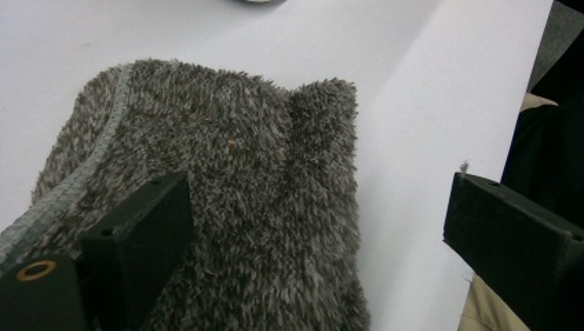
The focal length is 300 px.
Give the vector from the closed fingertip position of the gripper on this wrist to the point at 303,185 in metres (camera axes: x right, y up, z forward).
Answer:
(-0.005, 0.000, 0.006)

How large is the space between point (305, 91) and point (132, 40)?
12.1 cm

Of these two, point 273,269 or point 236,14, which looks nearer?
point 273,269

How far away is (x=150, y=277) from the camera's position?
6.9 centimetres

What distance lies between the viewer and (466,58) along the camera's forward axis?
0.722ft

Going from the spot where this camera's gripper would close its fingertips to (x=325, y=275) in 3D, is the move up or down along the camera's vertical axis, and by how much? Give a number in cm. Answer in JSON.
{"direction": "down", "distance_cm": 2.9}

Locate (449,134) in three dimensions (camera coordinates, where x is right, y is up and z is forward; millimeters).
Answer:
(100, 20, 189)

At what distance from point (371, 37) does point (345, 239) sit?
0.540 feet

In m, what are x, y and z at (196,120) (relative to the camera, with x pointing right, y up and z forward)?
(-0.044, 0.021, 0.138)

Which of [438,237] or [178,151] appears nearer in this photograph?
[178,151]

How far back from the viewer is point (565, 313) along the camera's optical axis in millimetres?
61

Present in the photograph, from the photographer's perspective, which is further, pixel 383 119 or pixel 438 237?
pixel 383 119

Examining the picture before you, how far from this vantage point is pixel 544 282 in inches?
2.52

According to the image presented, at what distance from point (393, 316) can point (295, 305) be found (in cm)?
7.2

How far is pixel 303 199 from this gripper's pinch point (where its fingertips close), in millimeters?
8

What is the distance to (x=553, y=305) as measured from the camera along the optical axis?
2.45 inches

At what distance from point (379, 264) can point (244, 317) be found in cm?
8.2

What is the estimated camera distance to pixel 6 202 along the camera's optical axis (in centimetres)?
14.1

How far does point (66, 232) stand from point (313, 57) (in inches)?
6.51

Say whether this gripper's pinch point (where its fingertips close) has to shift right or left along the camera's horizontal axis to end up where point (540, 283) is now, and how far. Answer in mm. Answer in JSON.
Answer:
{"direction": "right", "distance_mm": 45}

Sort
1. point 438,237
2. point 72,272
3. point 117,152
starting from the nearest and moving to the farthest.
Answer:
point 72,272, point 117,152, point 438,237

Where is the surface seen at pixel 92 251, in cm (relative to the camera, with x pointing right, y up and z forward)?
(-4.0, -1.7, 5.9)

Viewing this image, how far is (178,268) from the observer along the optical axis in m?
0.098

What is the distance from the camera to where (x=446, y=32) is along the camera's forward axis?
0.229 metres

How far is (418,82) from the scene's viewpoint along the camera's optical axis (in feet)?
0.670

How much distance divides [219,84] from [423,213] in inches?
4.99

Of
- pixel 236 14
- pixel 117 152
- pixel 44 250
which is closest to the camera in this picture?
pixel 44 250
